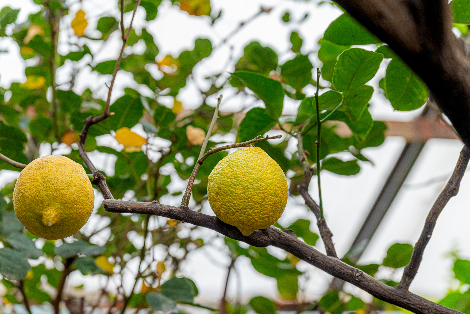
> Quick one: depth of the thick dark branch at (310,200) (centimetres)?
50.5 centimetres
> distance from camera to the yellow leaf at (129,139) (centimetres)?
59.5 centimetres
> Where along the depth axis is the lemon at (247,190), counting from the camera (centimetres)?
39.3 centimetres
> The thin twig at (317,145) is less than 90 centimetres from camera, true?
Yes
> depth of the green leaf at (348,32)
I need it in centimetres.
50.0 centimetres
